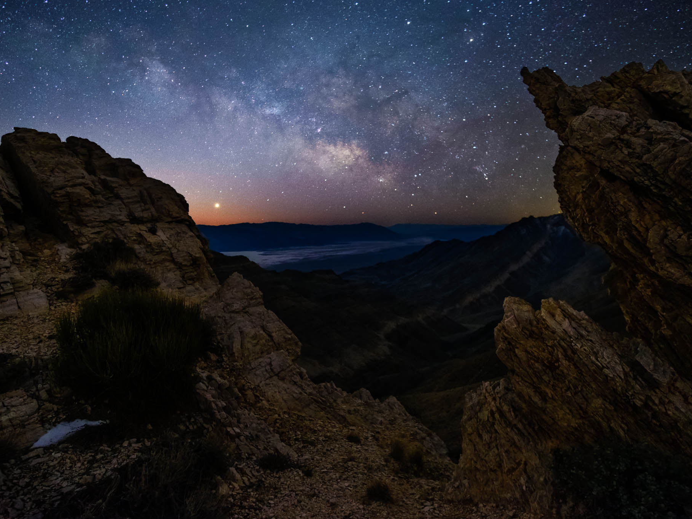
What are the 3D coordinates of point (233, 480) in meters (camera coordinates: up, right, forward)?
(-4.01, -2.05, 5.55)

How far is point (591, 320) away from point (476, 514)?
5.72m

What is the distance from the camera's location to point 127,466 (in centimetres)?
458

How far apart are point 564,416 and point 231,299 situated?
1234 centimetres

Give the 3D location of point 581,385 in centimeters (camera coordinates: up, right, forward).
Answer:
(-295, 549, 725)

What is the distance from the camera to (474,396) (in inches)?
391

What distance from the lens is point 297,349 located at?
13.5 metres

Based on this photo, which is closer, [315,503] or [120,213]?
[315,503]

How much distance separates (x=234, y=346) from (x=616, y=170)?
13202 mm

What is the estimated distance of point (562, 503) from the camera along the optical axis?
5.98 meters

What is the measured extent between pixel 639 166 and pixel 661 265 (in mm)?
2795

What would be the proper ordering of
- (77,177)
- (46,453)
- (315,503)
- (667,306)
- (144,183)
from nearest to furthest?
(46,453)
(315,503)
(667,306)
(77,177)
(144,183)

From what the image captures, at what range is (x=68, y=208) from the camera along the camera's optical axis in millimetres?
12704

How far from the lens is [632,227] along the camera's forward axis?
9140mm

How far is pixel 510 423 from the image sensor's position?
8.24 metres

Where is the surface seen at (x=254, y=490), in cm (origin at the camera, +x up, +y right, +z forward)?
(-441, -176, 585)

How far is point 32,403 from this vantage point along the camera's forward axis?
5.45 metres

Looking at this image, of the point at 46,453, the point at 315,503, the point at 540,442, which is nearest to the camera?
the point at 46,453

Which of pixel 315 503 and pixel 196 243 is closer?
pixel 315 503

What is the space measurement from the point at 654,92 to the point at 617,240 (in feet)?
15.2

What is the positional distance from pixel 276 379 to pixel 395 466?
486 centimetres

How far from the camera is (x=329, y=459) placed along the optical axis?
824 cm

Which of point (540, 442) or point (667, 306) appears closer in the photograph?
point (540, 442)
